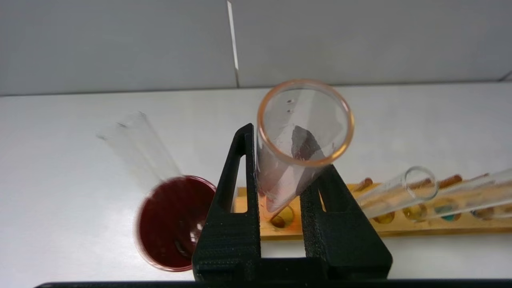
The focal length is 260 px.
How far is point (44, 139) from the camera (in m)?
0.368
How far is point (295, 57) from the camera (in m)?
0.332
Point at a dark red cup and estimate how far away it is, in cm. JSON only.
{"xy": [173, 212], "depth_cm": 26.2}
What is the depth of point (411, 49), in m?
0.320
